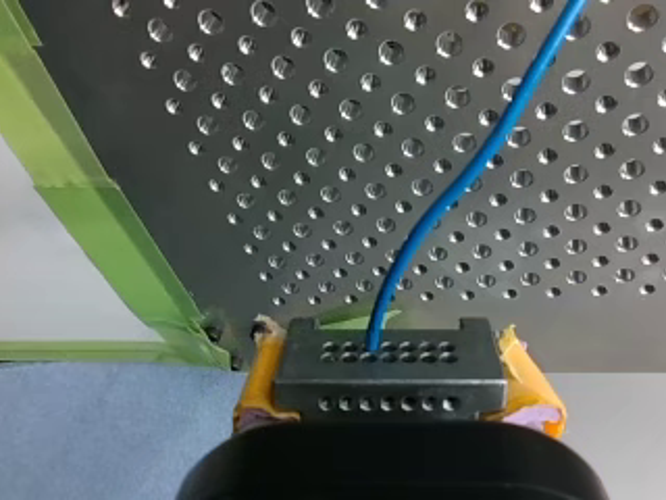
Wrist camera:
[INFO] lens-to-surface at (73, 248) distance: 13.3 inches
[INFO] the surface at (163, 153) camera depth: 10.8 inches
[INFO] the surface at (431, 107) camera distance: 9.1 inches
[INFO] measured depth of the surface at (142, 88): 9.9 inches
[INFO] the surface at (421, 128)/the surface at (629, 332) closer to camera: the surface at (421, 128)
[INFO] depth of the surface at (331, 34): 8.6 inches
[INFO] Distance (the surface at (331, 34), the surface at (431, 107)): 1.7 inches
